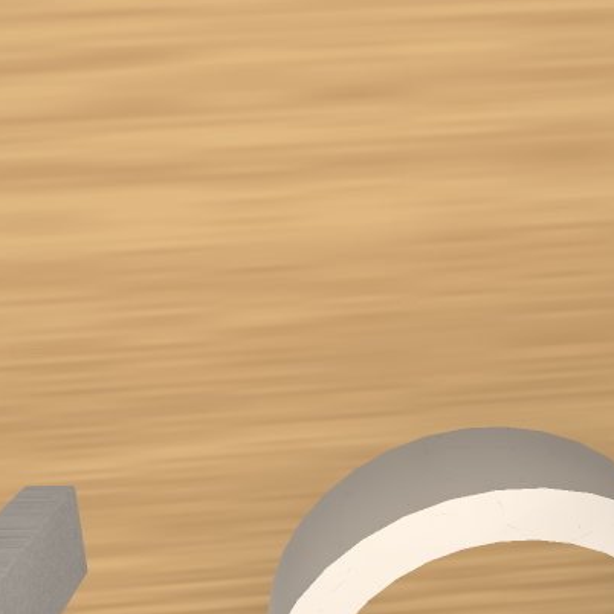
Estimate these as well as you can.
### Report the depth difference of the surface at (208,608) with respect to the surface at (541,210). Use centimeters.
2.4 cm.

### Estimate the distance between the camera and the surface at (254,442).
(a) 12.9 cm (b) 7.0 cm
a

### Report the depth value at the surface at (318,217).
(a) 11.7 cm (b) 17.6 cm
a

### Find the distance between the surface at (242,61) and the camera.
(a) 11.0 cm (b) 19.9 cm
a

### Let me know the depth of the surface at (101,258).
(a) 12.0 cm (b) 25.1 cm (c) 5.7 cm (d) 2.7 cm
a

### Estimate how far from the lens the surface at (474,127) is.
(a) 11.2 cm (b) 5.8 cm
a

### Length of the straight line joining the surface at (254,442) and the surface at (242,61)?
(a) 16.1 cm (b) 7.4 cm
b

